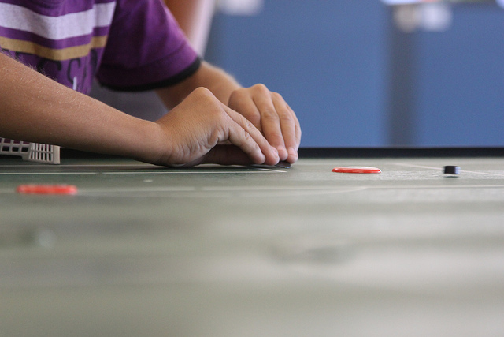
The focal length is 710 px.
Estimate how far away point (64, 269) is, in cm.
46.3
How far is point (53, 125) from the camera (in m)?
0.740
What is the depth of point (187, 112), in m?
0.814
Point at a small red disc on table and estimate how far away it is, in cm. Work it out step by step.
Location: (46, 189)
Edge pixels: (16, 189), (76, 189)
Span in pixels = 76 - 16 = 60 px
Real span: about 5.0 cm
Depth = focal length * real span / span in pixels = 710 * 5.0 / 60 = 59.2 cm
